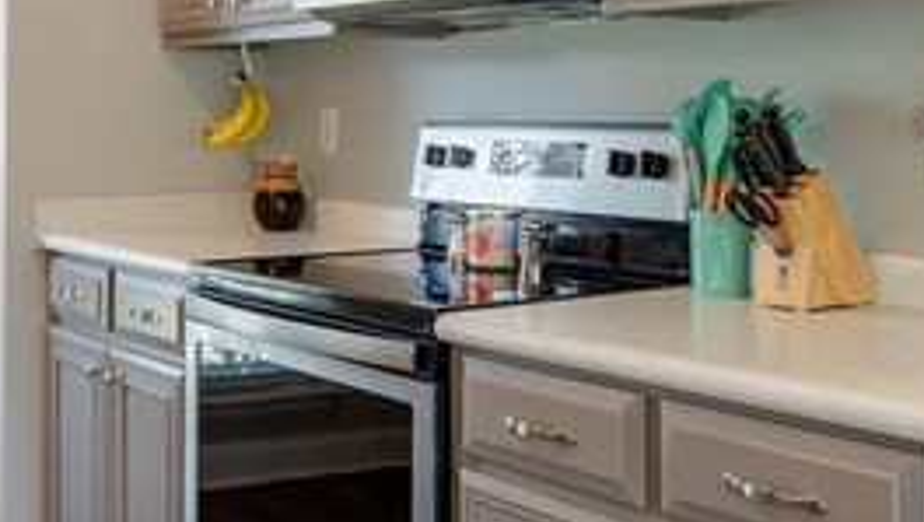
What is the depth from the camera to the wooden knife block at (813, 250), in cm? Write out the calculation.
Edges: (813, 170), (813, 312)
Real span parallel to the image plane ≈ 20.8 cm
Span in the image = 312 - 170 = 142 px
Focal length ≈ 1380 px
Depth = focal length * real span / span in the image = 1380 * 20.8 / 142 = 202.1 cm
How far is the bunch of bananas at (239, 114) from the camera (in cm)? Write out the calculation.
Edges: (256, 80), (214, 149)
Real span parallel to the image plane ≈ 20.4 cm
Span in the image = sqrt((256 - 214)^2 + (149 - 80)^2) = 81 px
Depth = focal length * real span / span in the image = 1380 * 20.4 / 81 = 347.6 cm
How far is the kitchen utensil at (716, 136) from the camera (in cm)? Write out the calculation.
Edges: (720, 81), (711, 208)
Real span parallel to the image plane ≈ 19.9 cm
Span in the image = sqrt((720 - 711)^2 + (208 - 81)^2) = 127 px
Depth = focal length * real span / span in the image = 1380 * 19.9 / 127 = 216.2 cm
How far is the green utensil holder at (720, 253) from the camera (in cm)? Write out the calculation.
Edges: (720, 210), (720, 299)
Real span parallel to the image plane ≈ 13.8 cm
Span in the image = 299 - 210 = 89 px
Depth = focal length * real span / span in the image = 1380 * 13.8 / 89 = 214.0 cm
